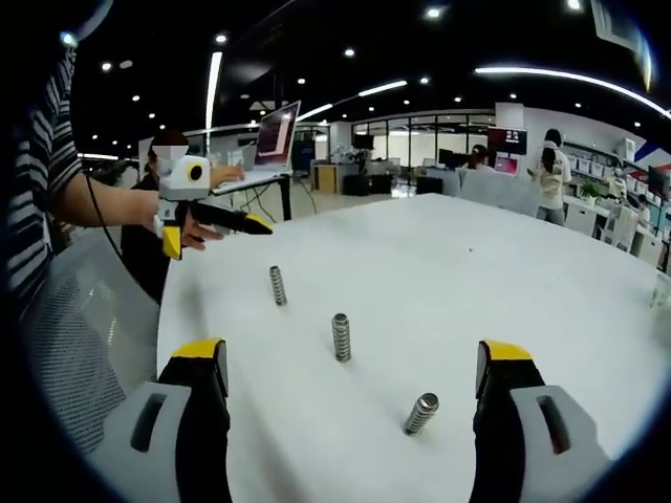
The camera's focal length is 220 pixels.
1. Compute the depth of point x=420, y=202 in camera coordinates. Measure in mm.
I'd say 913 mm.
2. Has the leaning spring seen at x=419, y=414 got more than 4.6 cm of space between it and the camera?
yes
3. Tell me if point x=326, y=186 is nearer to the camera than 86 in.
no
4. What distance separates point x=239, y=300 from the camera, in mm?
Maybe 311 mm.
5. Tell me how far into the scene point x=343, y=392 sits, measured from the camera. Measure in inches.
Roughly 7 in from the viewpoint.
